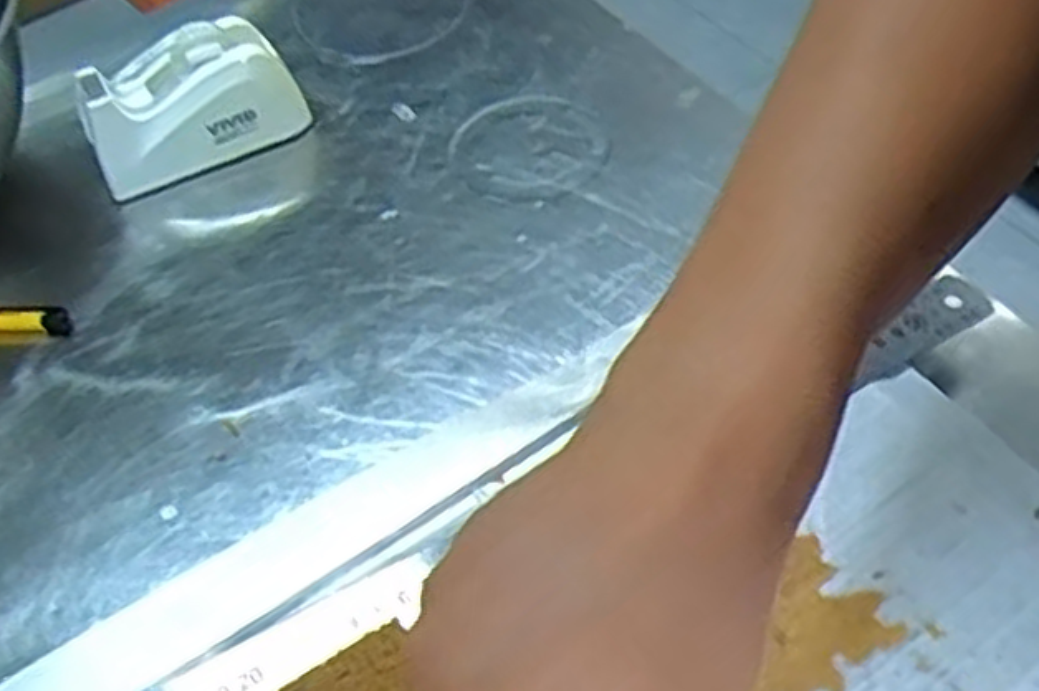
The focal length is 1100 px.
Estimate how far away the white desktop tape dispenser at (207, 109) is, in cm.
58.8
